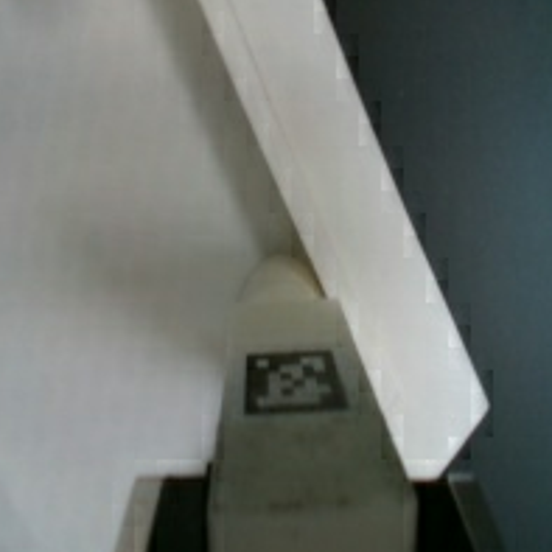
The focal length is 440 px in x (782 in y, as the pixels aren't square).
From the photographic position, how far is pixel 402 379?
0.14m

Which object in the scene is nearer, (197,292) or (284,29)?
(284,29)

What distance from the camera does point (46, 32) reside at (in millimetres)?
144

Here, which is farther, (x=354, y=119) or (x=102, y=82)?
(x=102, y=82)

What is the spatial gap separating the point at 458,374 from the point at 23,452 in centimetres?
15.0

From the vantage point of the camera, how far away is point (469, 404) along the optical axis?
0.14m

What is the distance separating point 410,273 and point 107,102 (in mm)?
102

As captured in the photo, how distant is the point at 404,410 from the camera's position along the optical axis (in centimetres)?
13.6

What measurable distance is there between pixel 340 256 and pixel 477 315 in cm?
6.4

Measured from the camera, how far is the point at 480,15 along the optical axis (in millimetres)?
149

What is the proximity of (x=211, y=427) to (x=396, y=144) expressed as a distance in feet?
0.28

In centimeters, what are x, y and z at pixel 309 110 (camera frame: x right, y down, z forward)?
(0.9, -2.6, 12.4)

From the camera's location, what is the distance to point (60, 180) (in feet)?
0.49

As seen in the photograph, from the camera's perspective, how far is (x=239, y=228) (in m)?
0.15

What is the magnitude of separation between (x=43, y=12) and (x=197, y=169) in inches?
2.21

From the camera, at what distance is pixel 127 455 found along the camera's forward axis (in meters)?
0.16

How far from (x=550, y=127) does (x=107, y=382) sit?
163mm

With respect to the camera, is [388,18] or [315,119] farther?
[388,18]

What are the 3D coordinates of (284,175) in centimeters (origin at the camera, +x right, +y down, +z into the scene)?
(0.2, -1.6, 12.6)

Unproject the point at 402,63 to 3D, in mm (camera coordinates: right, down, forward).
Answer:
(43, -41, 150)

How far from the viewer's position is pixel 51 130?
14.8 cm
